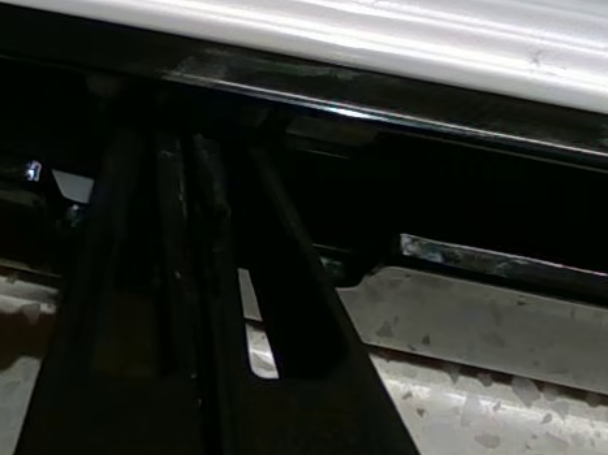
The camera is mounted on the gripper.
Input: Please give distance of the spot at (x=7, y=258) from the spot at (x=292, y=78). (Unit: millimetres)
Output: approx 64 mm
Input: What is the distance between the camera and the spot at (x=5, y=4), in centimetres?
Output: That's 9.9 cm.
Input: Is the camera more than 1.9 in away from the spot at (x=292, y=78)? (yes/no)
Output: yes
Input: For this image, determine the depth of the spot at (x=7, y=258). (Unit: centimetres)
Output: Close to 13.7 cm.
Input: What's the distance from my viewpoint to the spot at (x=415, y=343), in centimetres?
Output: Approximately 14.6 cm.
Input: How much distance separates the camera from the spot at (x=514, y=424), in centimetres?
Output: Maybe 16.3 cm.
